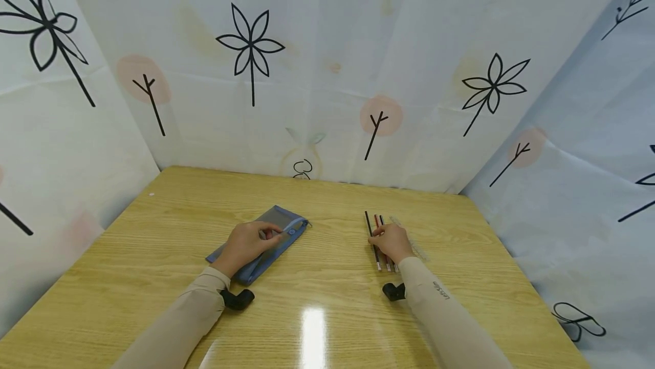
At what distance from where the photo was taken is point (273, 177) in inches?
30.62

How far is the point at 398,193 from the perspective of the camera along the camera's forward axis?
0.799m

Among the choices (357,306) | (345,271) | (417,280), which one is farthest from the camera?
(345,271)

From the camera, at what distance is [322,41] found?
1.766 ft

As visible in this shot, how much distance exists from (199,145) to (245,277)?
0.452 metres

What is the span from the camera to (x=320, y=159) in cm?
74.5

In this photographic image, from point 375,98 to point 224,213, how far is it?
511 millimetres

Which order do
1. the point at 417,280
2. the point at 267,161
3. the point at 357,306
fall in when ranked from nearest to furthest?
the point at 417,280
the point at 357,306
the point at 267,161

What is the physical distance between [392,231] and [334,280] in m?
0.174

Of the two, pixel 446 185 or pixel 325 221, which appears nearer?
pixel 325 221

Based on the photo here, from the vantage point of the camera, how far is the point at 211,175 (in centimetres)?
74.3

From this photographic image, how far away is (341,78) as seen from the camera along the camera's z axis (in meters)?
0.586

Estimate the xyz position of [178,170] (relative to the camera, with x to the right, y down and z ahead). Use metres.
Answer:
(-0.461, -0.046, 0.732)

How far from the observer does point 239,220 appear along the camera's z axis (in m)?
0.613

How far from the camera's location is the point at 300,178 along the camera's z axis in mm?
785

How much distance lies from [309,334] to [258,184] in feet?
1.554

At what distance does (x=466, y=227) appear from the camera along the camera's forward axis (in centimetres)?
71.2

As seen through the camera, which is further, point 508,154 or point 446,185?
point 446,185

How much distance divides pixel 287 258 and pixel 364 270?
17.8cm

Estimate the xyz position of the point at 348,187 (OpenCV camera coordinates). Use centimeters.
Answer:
(6.5, 1.2, 78.8)

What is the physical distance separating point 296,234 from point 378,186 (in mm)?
355

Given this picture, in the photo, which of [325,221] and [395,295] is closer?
[395,295]

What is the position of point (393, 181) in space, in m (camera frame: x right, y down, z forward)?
(0.213, -0.008, 0.800)
